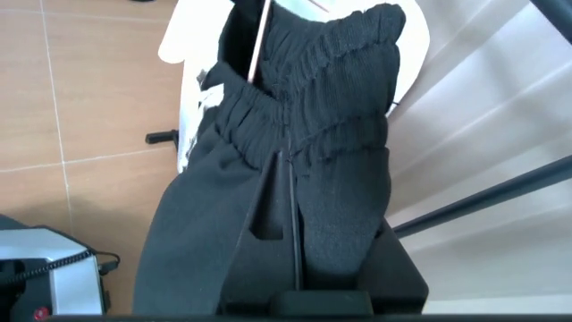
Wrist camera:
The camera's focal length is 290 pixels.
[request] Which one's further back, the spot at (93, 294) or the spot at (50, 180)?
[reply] It would be the spot at (50, 180).
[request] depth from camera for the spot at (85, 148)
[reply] Estimated at 1.186m.
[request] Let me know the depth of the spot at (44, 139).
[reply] Around 1.132m.
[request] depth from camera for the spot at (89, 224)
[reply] Roughly 1.077m from the viewpoint.
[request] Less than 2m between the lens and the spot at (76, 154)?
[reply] yes
